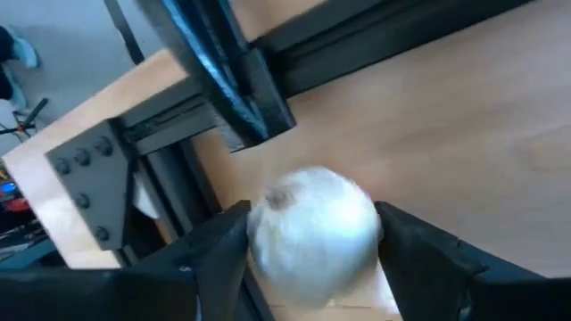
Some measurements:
**Question:** Suppose the whitish garlic bulb seen at column 314, row 228 leans over sideways onto the dark frame rail seen at column 227, row 72. Which side of the whitish garlic bulb seen at column 314, row 228 should be propped, left or right, camera's view?
**Answer:** Left.

**Question:** If the dark frame rail seen at column 227, row 72 were shoved sideways into the whitish garlic bulb seen at column 314, row 228, which side of the dark frame rail seen at column 227, row 72 would take the hit, right or left, as the camera sees it?
**Answer:** Right.

